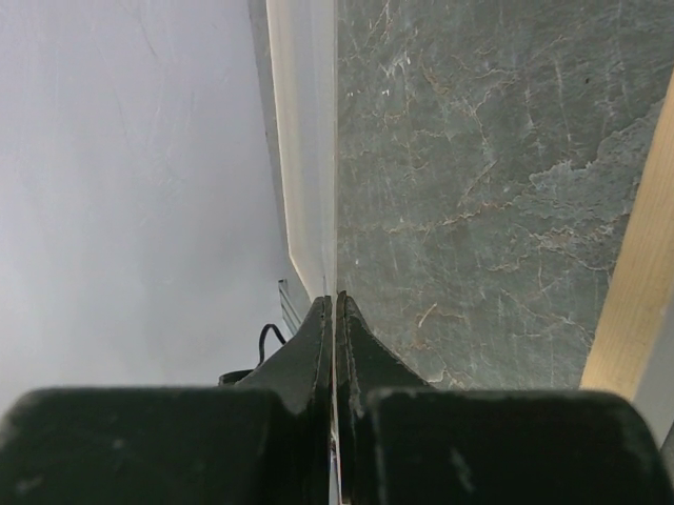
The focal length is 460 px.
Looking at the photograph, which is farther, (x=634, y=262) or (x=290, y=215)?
(x=290, y=215)

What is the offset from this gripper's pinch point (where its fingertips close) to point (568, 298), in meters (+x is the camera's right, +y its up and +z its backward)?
(0.080, 0.002, -0.006)

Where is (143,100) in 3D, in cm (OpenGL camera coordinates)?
(-29.6, 23.4, -69.8)

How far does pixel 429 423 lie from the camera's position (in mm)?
32

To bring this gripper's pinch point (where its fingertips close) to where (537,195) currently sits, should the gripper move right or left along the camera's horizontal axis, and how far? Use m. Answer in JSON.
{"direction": "right", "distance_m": 0.072}

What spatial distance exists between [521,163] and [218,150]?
2.144ft

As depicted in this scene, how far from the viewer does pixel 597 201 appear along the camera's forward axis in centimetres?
13.7

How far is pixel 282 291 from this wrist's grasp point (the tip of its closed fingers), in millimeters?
678

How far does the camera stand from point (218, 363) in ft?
2.79

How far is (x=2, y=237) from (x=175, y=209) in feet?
0.84

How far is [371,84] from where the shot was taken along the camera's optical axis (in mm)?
282

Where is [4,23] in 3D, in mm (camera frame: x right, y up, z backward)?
(-457, 315, -625)

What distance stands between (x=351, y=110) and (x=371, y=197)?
2.51 inches

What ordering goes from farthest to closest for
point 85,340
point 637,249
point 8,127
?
point 85,340 → point 8,127 → point 637,249

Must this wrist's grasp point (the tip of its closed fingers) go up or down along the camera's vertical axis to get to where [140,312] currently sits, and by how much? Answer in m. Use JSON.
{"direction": "down", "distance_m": 0.087}

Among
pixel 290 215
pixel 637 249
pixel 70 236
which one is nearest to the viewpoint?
pixel 637 249

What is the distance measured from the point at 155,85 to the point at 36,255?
1.064 ft

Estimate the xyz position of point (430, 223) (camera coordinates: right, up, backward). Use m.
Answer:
(0.050, 0.015, -0.243)

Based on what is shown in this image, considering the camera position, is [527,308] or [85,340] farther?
[85,340]

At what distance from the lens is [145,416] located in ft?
0.11

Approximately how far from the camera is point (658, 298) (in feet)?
0.35

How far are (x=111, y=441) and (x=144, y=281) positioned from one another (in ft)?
2.63

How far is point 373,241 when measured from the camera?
33.0 centimetres

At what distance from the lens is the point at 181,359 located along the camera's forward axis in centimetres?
82.7

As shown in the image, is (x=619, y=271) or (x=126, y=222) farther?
(x=126, y=222)

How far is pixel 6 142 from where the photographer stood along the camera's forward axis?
2.172 ft

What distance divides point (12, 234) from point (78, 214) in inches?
3.89
